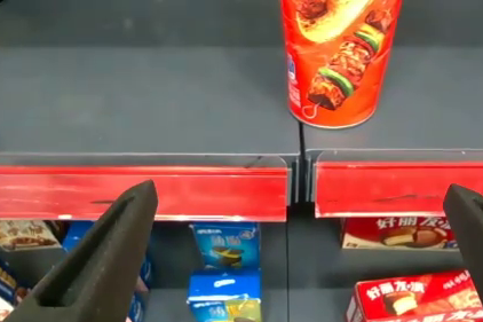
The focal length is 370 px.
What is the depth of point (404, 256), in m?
0.687
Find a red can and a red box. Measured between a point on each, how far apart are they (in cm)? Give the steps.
Red can: pixel (340, 30), depth ≈ 23.7 cm
Red box: pixel (409, 308), depth ≈ 51.5 cm
Offset in the image plane ≈ 29.2 cm
Depth offset = 51.5 - 23.7 = 27.8 cm
Distance = sqrt(offset in the image plane^2 + depth offset^2) = sqrt(29.2^2 + 27.8^2) = 40.3 cm
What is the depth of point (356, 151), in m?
0.278
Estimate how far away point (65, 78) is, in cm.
32.2
